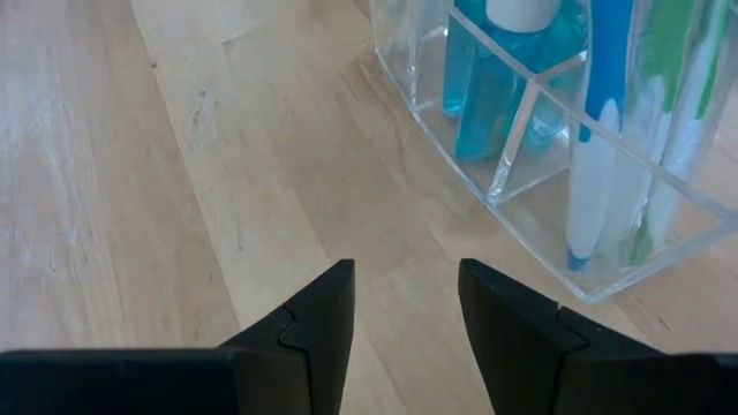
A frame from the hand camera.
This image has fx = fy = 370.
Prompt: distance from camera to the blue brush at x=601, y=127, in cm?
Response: 11

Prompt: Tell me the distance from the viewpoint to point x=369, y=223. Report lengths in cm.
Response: 18

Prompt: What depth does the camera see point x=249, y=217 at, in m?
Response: 0.19

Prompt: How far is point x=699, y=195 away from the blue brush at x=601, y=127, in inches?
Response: 4

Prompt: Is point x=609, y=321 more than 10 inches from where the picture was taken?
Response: no

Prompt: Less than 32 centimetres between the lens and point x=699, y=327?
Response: yes

